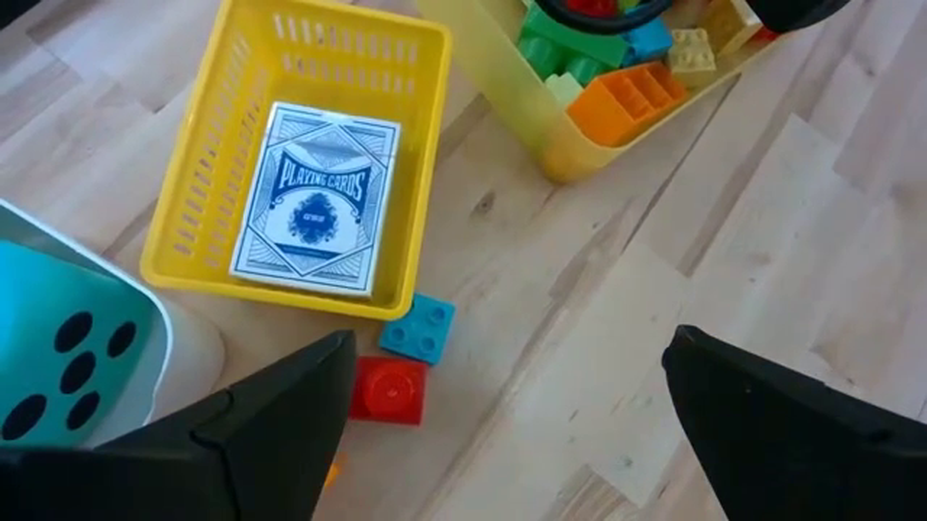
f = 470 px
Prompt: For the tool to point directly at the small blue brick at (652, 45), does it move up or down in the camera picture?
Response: up

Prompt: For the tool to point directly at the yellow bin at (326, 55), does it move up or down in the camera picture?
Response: up

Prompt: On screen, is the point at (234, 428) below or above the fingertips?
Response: below

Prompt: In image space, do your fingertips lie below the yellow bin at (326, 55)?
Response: yes

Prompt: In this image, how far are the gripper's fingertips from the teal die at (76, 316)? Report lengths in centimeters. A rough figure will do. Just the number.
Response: 17

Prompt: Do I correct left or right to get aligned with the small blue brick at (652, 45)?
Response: right

